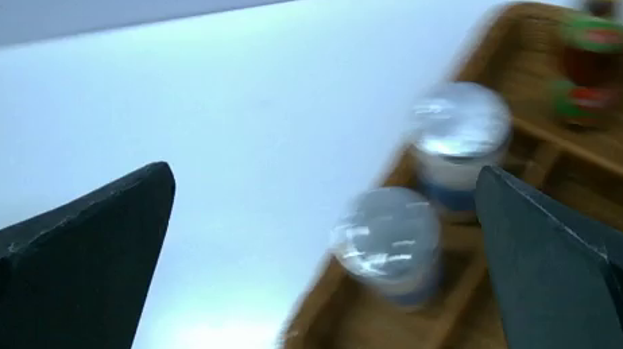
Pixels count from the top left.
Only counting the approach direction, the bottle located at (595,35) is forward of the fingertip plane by 209 mm.
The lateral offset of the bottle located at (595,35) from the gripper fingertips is 189 mm to the right.
